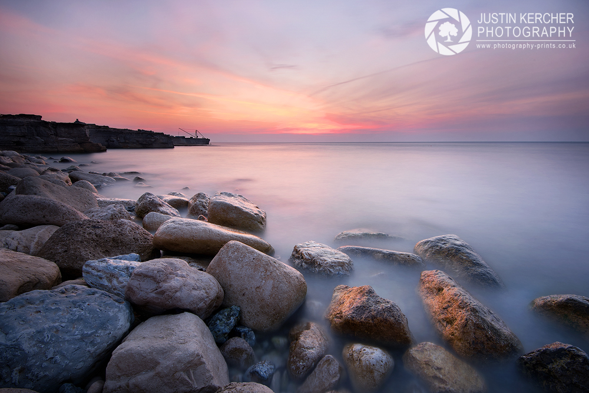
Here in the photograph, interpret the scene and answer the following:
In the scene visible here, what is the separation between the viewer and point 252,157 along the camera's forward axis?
952 inches

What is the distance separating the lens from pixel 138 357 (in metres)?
1.40

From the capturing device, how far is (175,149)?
36406 millimetres

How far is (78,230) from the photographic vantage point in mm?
2389

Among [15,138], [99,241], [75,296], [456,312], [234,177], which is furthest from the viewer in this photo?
[15,138]

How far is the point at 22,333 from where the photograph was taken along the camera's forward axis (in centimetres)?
137

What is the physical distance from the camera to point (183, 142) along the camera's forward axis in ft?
190

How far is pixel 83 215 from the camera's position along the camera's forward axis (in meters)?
3.23

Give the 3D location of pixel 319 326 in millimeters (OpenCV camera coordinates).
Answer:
(223, 1157, 2186)

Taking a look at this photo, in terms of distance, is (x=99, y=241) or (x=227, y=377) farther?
(x=99, y=241)

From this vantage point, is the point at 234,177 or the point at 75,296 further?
the point at 234,177

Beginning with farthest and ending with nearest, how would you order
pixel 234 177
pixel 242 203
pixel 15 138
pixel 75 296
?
pixel 15 138 > pixel 234 177 > pixel 242 203 > pixel 75 296

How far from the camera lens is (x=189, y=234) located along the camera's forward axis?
8.92ft

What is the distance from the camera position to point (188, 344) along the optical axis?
1.50m

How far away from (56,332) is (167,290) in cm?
60

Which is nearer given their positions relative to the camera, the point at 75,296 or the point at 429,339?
the point at 75,296

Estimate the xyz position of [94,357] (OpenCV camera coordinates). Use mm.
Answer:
(-1220, 981, 1494)

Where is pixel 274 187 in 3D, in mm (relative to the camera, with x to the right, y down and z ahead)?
(-756, -351, 9109)

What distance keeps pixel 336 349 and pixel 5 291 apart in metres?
2.37

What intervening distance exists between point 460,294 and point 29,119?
119ft

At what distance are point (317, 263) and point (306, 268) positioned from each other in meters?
0.15

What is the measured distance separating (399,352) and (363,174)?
10.8 meters

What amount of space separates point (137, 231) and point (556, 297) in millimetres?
4357
